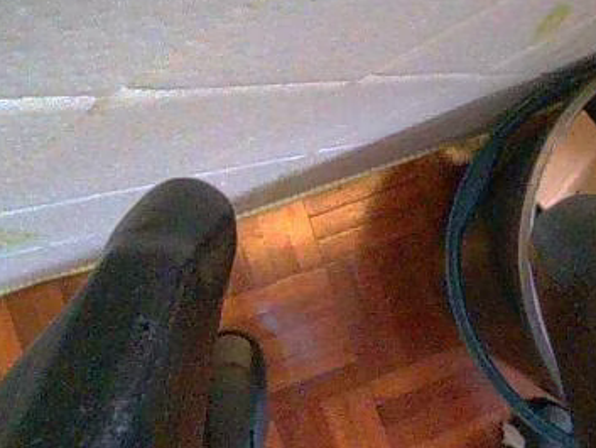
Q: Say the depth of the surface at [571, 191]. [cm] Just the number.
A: 51.0
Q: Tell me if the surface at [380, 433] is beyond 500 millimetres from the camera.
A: yes
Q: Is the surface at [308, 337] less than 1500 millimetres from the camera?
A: yes
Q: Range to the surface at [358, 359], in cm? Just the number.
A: 66.7
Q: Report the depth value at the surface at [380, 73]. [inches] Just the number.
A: 10.3
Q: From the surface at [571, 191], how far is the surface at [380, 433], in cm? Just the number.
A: 30.2
